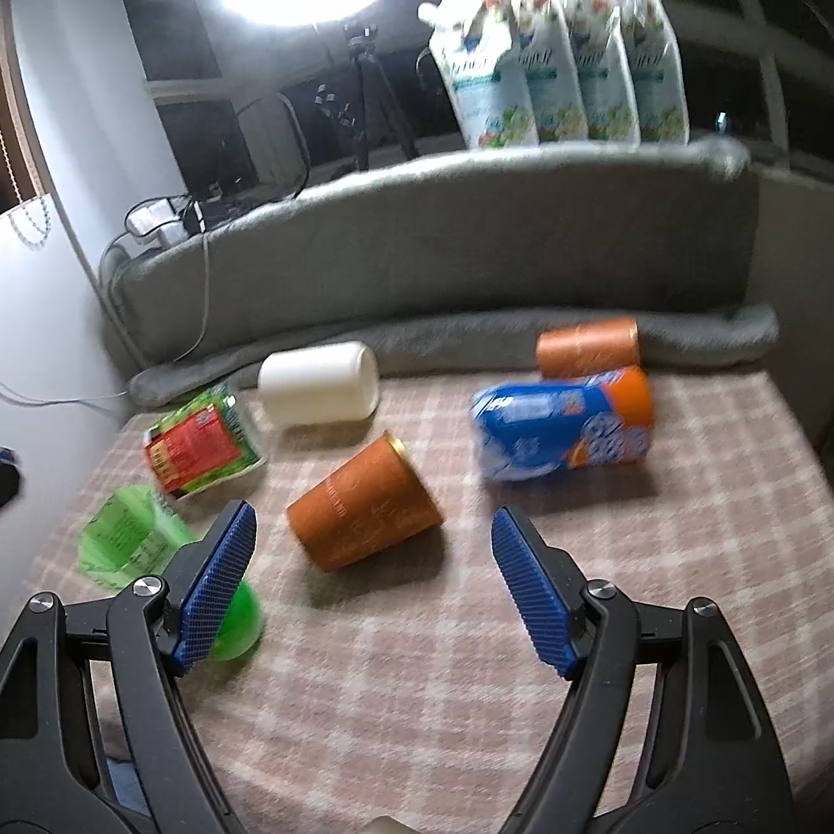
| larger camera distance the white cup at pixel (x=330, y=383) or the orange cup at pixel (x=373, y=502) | the white cup |
